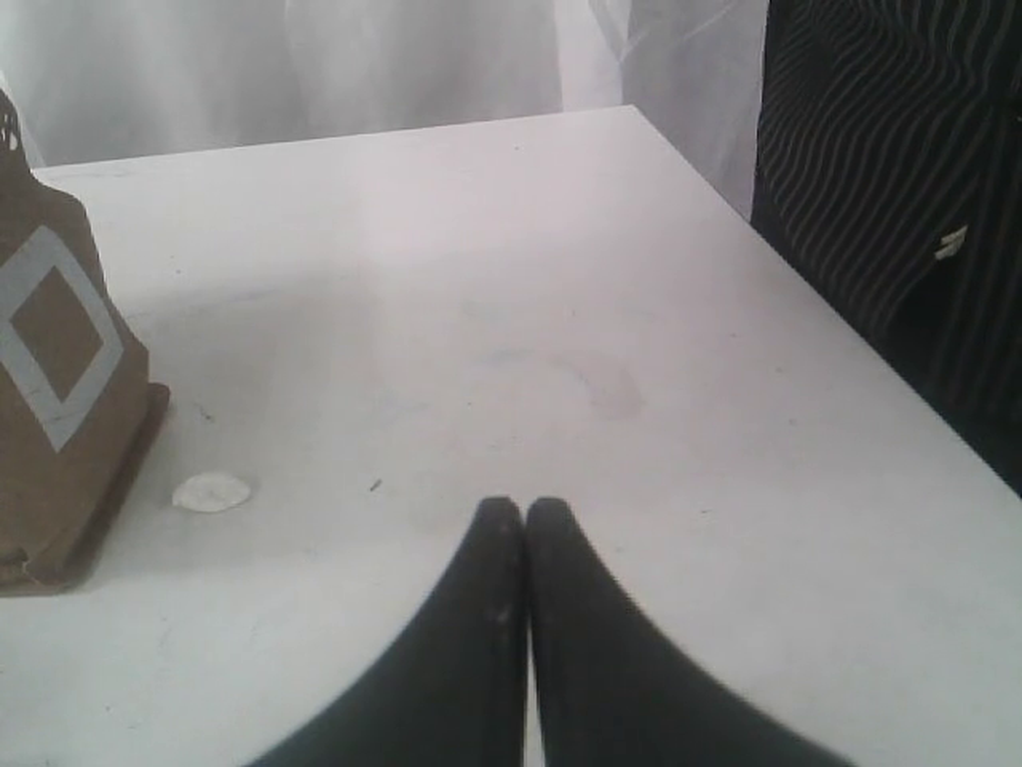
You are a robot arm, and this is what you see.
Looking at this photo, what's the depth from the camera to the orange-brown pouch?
about 12.2 inches
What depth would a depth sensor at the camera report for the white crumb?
about 13.8 inches
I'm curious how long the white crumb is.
about 1.4 inches
